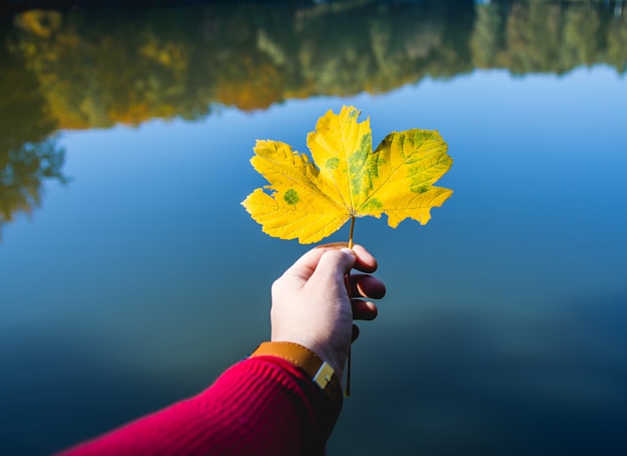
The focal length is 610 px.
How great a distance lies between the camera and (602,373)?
4.03 meters

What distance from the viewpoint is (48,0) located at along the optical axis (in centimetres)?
3355

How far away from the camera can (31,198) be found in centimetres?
732

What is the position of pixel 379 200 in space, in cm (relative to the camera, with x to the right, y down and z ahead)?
(14, -6, 132)

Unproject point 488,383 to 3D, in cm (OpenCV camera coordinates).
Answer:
(117, 104, 398)

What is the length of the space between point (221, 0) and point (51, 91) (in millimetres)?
28752

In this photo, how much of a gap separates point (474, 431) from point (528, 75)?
11.9 metres

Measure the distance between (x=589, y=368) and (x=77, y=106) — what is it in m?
10.2

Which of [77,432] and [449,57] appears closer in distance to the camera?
[77,432]

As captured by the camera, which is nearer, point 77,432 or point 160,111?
point 77,432

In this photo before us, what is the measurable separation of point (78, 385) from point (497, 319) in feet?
10.1

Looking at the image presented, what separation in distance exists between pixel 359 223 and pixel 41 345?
119 inches

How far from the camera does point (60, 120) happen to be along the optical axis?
34.4 ft

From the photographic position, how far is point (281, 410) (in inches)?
37.5

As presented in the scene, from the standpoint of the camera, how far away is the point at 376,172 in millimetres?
1306

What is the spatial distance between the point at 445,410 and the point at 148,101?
957 cm

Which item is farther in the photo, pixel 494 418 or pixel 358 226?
pixel 358 226

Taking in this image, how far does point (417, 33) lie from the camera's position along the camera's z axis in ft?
69.7

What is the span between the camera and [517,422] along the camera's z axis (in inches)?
144

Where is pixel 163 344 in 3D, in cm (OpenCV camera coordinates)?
(-110, 86, 449)

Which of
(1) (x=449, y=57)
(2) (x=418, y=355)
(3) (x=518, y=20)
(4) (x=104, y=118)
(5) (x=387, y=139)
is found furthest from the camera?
(3) (x=518, y=20)

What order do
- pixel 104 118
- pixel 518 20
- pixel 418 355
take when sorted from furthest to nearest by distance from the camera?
1. pixel 518 20
2. pixel 104 118
3. pixel 418 355

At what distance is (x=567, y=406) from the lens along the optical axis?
3.77 metres
